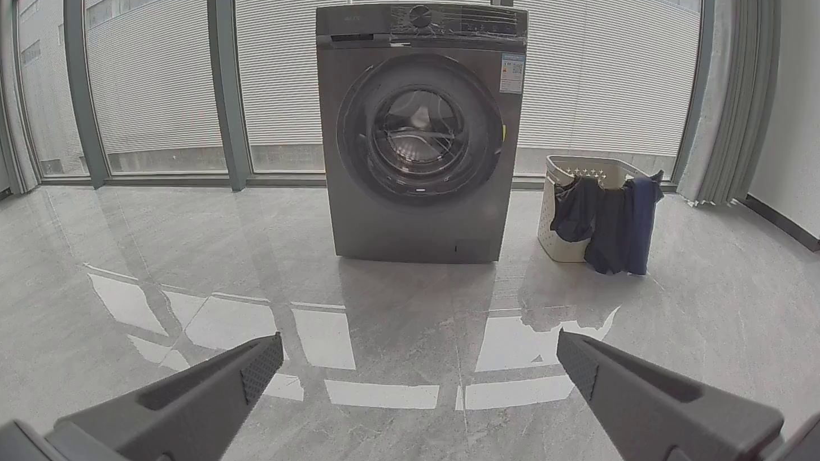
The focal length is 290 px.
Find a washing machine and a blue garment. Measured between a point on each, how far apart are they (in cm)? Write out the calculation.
Washing machine: at (419, 84), depth ≈ 77.5 cm
Blue garment: at (645, 187), depth ≈ 84.3 cm
Offset in the image plane ≈ 82.4 cm
Depth offset = 84.3 − 77.5 = 6.8 cm
Total distance = √(offset in the image plane² + depth offset²) = √(82.4² + 6.8²) = 82.7 cm
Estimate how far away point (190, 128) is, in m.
1.586
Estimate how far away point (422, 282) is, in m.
0.947
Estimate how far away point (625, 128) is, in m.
1.583
